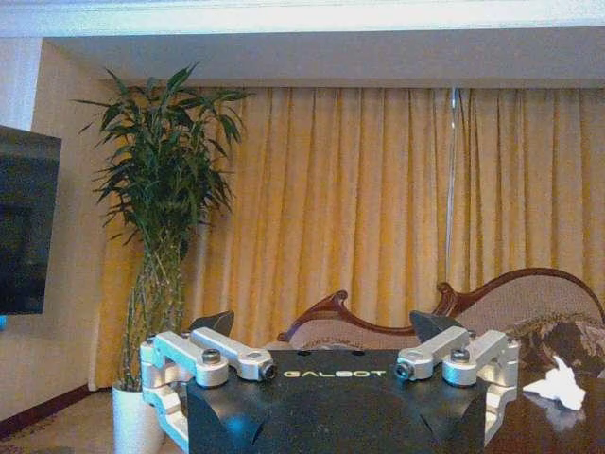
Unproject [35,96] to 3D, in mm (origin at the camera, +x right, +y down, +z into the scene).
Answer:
(-1565, -789, 2138)

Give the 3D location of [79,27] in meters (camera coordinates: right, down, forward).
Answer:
(-1.307, -1.184, 2.138)

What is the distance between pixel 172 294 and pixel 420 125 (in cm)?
201.3

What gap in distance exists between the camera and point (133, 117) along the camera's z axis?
2.17 meters

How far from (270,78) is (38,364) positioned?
2.36m

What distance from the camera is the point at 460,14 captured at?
73.83 inches

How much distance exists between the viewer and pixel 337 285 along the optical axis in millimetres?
2587

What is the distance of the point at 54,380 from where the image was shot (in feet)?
7.78

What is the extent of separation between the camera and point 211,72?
252.3cm

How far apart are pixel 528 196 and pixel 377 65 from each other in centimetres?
137.1

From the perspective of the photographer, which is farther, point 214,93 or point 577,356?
point 214,93

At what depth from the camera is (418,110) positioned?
2671 millimetres

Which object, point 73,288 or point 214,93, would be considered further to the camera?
point 214,93

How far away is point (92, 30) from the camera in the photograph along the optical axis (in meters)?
2.13

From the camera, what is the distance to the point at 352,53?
2.19m

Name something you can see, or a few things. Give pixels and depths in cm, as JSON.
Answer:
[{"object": "tissue", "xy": [560, 386], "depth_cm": 67.4}]

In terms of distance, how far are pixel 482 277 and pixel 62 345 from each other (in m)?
2.84

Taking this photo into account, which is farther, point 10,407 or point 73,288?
point 73,288
